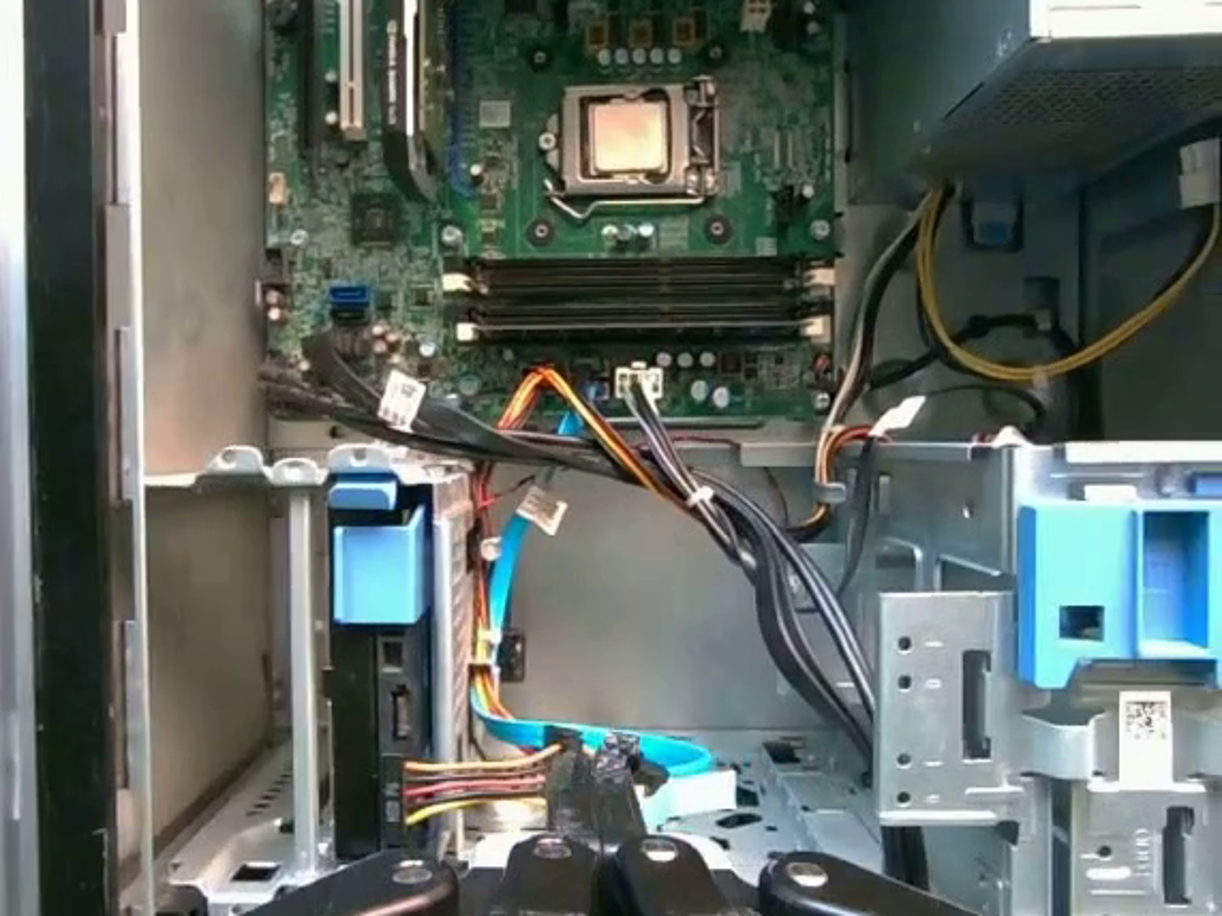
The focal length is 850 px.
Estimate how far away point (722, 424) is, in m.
0.367
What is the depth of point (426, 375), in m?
0.364
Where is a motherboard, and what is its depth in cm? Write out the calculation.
Pixel: (548, 148)
Opposite edges: (268, 179), (833, 179)
Size in pixels = 833 - 268 = 565 px
True size ≈ 24.1 cm
Depth = focal length × true size / size in pixels = 850 × 24.1 / 565 = 36.3 cm
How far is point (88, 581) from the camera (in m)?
0.212
